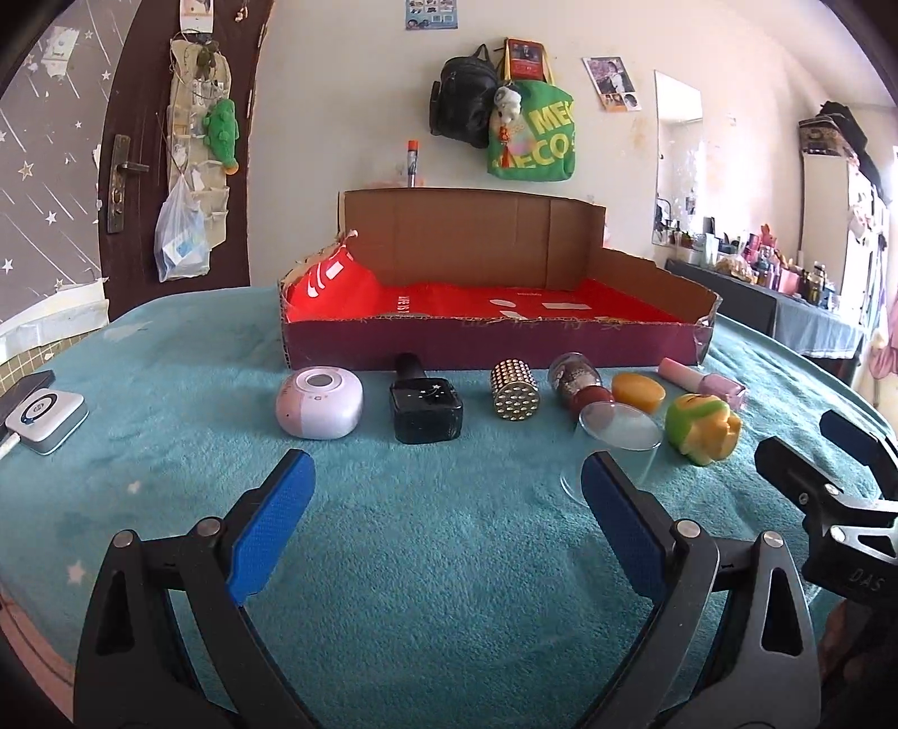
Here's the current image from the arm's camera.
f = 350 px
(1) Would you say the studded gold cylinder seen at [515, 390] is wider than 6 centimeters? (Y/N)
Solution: N
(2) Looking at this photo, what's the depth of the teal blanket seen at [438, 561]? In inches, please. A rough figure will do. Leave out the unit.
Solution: 4
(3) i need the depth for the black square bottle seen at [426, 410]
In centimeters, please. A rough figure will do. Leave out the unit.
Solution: 16
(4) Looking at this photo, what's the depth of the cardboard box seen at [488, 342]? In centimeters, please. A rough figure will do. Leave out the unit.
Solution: 23
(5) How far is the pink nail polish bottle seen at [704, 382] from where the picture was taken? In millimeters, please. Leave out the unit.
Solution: 200
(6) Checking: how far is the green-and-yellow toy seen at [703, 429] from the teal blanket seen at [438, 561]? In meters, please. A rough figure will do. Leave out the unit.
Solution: 0.14
